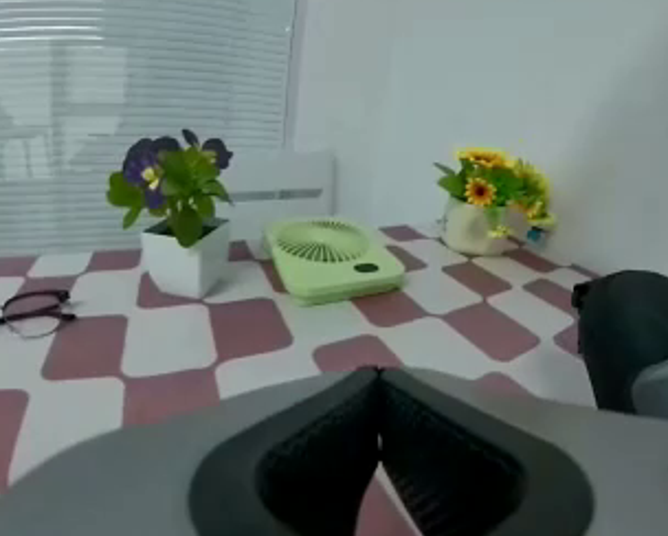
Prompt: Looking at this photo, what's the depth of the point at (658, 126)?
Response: It's 11.8 in away.

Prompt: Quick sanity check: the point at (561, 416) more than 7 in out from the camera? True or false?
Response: false

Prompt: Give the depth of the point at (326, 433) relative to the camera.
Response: Roughly 3.3 in from the viewpoint.

